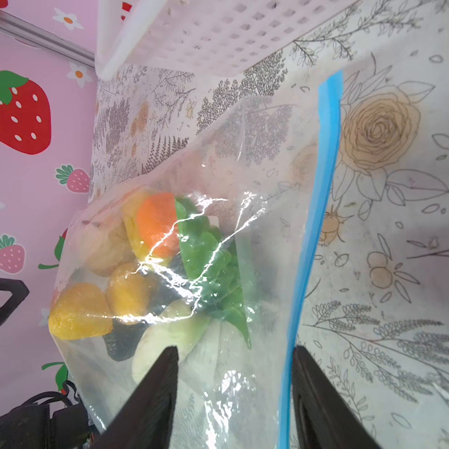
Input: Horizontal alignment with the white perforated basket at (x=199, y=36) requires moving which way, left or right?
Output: Going by the photo, left.
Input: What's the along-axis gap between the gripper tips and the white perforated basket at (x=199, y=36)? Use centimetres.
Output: Close to 12.3 centimetres.
